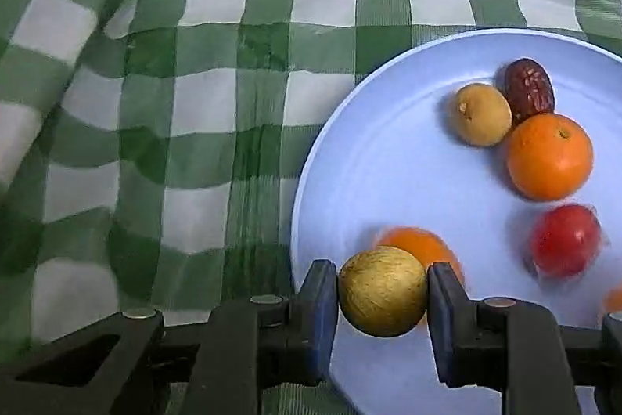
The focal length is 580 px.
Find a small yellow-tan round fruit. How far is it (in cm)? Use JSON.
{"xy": [382, 290], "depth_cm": 12.6}
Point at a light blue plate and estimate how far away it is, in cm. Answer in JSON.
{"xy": [386, 164], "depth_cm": 25.2}
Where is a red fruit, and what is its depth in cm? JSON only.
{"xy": [565, 241], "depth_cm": 21.7}
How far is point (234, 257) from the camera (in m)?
0.230
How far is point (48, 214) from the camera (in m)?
0.197
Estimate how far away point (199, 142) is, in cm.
26.1
